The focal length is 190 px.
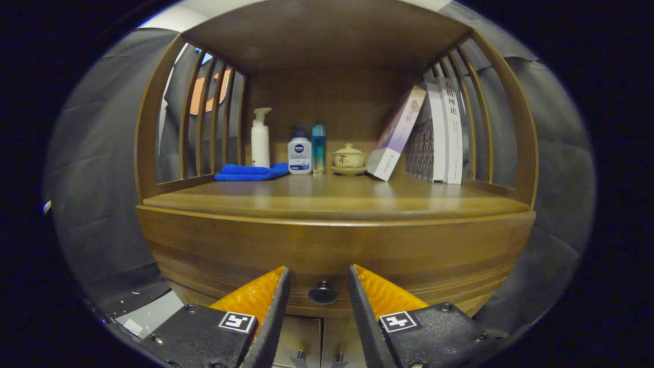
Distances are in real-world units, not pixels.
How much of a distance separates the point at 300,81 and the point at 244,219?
0.49 meters

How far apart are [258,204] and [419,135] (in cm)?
38.1

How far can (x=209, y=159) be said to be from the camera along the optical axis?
1.201 feet

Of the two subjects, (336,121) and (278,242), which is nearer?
(278,242)

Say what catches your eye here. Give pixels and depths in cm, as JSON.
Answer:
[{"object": "folded blue cloth", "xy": [251, 172], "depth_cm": 37.2}, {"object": "wooden cabinet", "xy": [338, 238], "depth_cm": 13.9}, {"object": "saucer", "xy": [348, 171], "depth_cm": 42.0}, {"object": "dark round drawer knob", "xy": [323, 293], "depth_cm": 13.4}, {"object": "slim teal bottle", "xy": [318, 148], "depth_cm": 46.3}, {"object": "white pump bottle", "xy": [259, 139], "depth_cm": 42.1}]

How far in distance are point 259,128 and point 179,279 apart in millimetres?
403

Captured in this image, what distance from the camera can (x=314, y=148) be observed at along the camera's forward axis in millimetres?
464

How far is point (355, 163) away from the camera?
419 millimetres

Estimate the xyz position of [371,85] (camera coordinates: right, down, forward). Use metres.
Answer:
(0.129, -0.323, 0.448)

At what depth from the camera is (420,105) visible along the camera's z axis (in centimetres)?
30.5

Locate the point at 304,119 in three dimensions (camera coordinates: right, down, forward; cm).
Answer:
(-5.9, -20.5, 48.1)

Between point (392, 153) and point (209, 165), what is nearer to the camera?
point (392, 153)

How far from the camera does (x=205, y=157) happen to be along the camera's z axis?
0.36 meters

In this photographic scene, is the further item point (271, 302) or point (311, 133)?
point (311, 133)

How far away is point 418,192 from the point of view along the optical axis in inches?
8.80

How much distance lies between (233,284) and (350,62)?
604 mm

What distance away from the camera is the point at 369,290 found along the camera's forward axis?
0.10 metres

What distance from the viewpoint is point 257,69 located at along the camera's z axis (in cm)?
41.6
